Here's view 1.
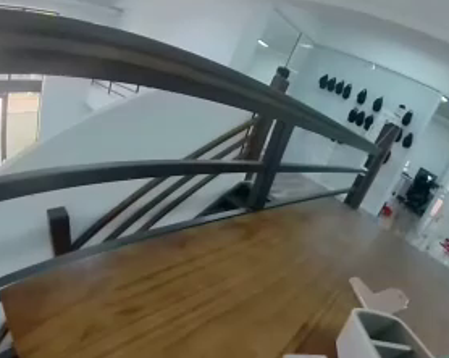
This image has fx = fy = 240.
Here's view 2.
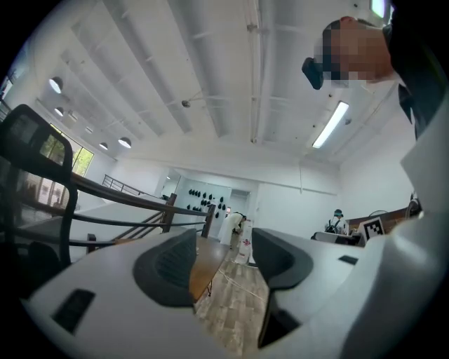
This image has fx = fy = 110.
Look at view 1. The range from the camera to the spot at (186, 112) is 2.43m.
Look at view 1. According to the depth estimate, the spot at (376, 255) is 0.53m from the camera.
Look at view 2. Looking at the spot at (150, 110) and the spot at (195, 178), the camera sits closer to the spot at (150, 110).
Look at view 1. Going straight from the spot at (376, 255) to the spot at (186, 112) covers 2.19m.
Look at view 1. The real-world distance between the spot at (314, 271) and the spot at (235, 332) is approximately 0.22m.
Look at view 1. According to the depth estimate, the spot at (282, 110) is 0.72m from the camera.
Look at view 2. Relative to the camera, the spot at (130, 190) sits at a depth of 3.72m.
